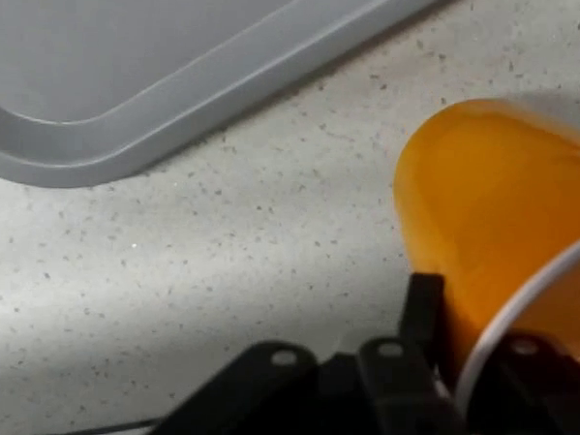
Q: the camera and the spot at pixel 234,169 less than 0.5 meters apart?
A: yep
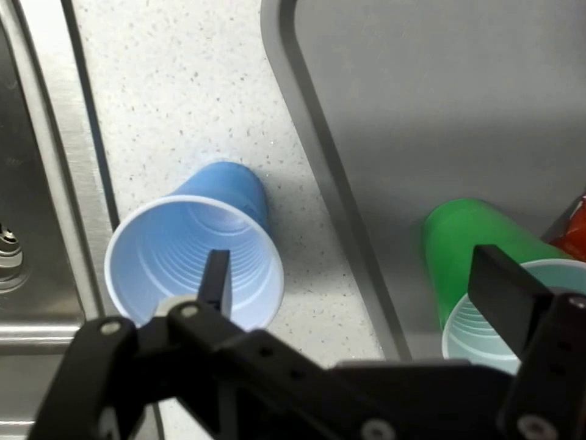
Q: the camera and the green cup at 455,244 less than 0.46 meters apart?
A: yep
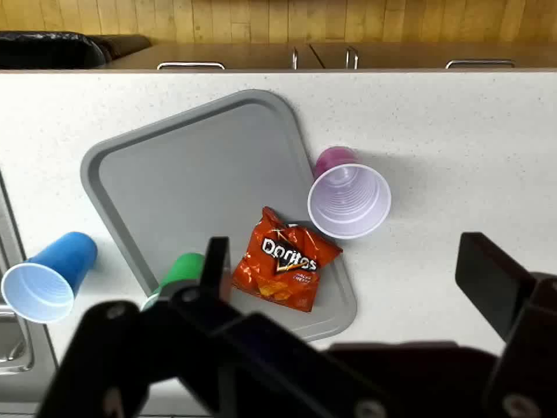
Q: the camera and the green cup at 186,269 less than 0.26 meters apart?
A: nope
